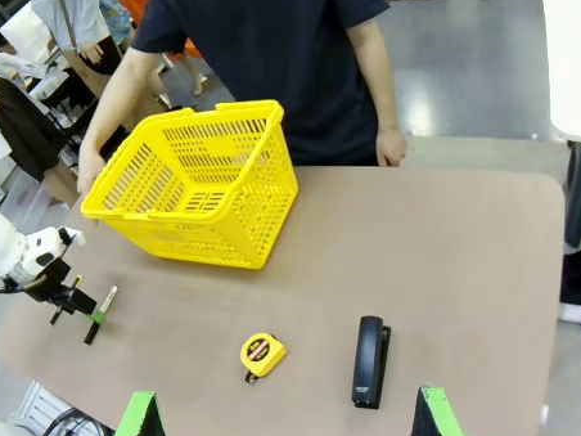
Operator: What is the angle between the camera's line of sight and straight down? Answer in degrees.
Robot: 46
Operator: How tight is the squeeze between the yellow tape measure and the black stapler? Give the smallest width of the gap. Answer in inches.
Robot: 4.8
